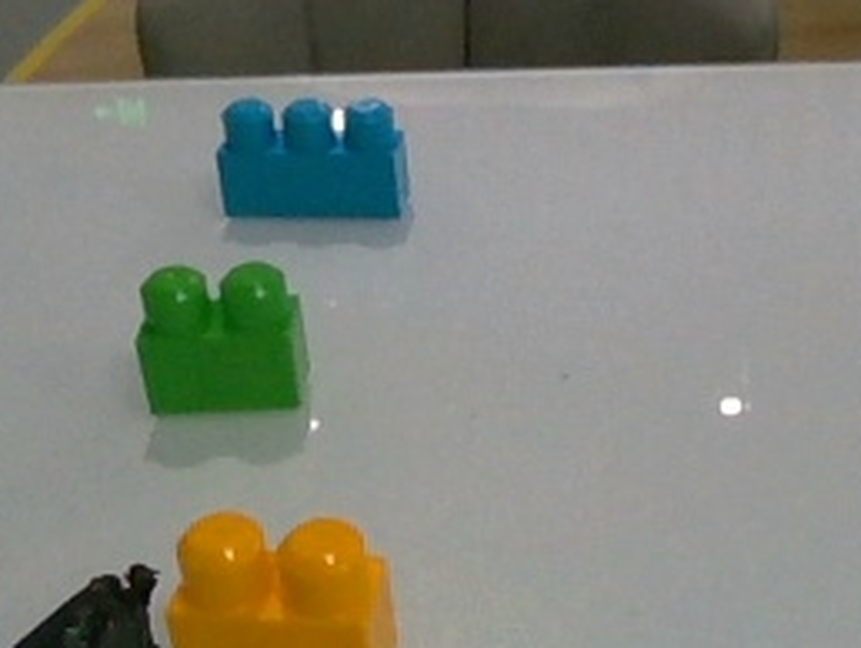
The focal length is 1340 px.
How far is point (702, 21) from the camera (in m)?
0.95
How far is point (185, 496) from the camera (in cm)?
51.5
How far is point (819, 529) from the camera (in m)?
0.49
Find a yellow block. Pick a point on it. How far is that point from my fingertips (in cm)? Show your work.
Where the fingertips would meet: at (653, 554), depth ≈ 10.2 cm
Yellow block: at (278, 609), depth ≈ 39.8 cm
Forward = object depth - fingertip depth = 39.8 - 10.2 = 29.6 cm
Right of the fingertips ≈ -8.6 cm
Down from the fingertips ≈ 7.9 cm
Distance = √(forward² + right² + down²) = √(29.6² + (-8.6)² + 7.9²) = 31.8 cm
